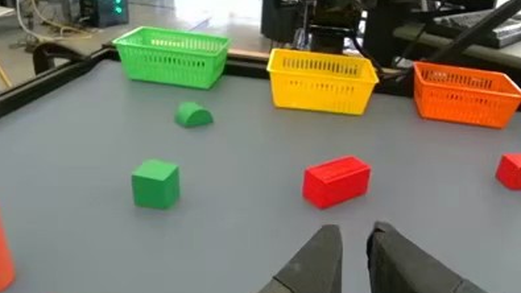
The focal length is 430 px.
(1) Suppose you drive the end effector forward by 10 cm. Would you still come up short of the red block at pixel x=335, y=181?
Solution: yes
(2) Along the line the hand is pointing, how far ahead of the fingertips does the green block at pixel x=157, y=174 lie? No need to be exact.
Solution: Estimated 24 cm.
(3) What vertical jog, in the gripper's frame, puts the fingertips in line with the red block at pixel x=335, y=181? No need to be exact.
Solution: The gripper's vertical error to the red block at pixel x=335, y=181, expressed in its own frame, is 8 cm down.
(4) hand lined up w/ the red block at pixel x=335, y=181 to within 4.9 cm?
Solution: no
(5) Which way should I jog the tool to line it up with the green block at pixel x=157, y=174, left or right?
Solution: From what I can see, left.
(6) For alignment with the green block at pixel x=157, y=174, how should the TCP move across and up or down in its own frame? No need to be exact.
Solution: Move 14 cm to the left and 7 cm down.
